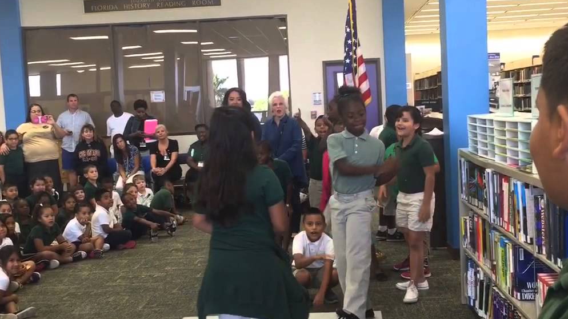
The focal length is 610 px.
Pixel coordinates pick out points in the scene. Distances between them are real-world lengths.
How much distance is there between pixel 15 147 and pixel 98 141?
1128mm

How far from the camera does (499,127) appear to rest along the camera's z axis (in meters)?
3.35

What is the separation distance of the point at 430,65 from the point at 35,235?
18.4 m

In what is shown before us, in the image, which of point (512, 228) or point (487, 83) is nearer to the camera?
point (512, 228)

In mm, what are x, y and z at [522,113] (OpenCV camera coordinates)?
(1484, -288, 3803)

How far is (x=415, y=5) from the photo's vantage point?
13439 mm

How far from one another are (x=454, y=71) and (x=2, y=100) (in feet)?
26.6

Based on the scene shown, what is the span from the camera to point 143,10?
33.2ft

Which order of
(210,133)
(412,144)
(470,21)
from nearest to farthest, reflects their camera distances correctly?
(210,133)
(412,144)
(470,21)

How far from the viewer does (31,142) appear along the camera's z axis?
816 centimetres

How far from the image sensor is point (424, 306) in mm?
4045

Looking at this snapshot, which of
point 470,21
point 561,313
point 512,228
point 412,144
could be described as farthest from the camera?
point 470,21

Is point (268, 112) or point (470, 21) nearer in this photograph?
point (470, 21)

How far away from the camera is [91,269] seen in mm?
5555

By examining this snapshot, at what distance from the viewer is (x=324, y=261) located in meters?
4.41

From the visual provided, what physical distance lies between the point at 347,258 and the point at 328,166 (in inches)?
48.4

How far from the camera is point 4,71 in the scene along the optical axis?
10324mm

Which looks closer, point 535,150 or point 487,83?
point 535,150

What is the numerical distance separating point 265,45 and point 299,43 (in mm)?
581

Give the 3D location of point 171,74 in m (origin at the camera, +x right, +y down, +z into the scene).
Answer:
(-1.89, -1.43, 10.39)

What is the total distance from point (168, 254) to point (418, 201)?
278cm

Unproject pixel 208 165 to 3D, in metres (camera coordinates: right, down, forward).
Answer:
(-0.29, 0.02, 2.33)

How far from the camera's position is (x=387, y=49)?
9.79 m
